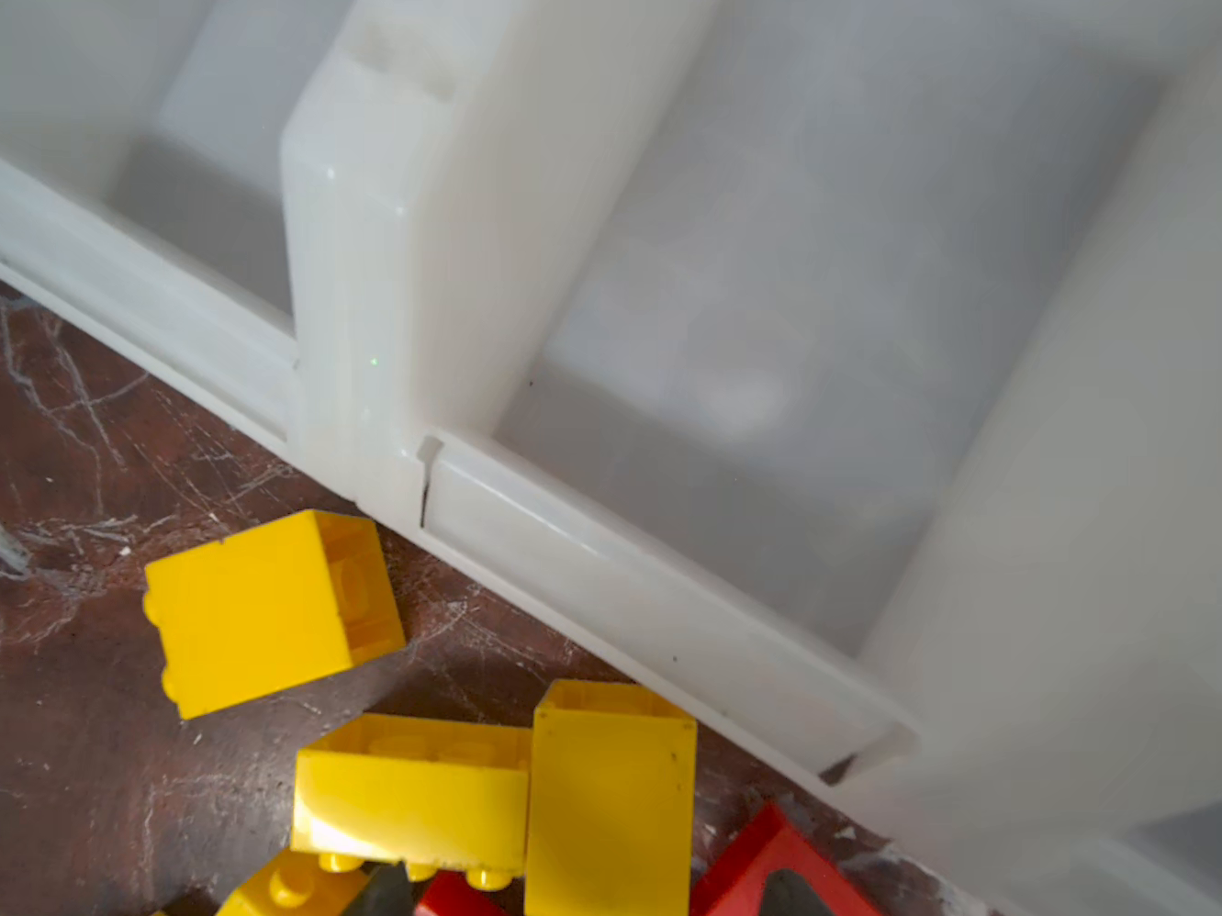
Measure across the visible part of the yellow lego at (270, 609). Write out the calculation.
Actual span ≈ 3.1 cm
Edge pixels: (246, 531), (293, 685)
Span in pixels = √((293 − 246)² + (685 − 531)²) = 161 px
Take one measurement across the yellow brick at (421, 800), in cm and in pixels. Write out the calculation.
Actual span ≈ 4.8 cm
Edge pixels: (295, 788), (526, 810)
Span in pixels = √((526 − 295)² + (810 − 788)²) = 232 px
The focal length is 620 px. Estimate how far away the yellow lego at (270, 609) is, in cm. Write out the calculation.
Distance = focal length × actual span / span in pixels = 620 × 3.1 / 161 = 11.9 cm
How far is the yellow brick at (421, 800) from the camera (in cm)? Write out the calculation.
Distance = focal length × actual span / span in pixels = 620 × 4.8 / 232 = 12.8 cm
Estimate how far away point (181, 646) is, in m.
0.13
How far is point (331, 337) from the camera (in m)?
0.10
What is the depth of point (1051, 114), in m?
0.14
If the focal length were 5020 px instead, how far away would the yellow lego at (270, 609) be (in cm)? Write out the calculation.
Distance = focal length × actual span / span in pixels = 5020 × 3.1 / 161 = 96.7 cm
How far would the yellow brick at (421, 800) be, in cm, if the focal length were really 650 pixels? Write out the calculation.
Distance = focal length × actual span / span in pixels = 650 × 4.8 / 232 = 13.4 cm
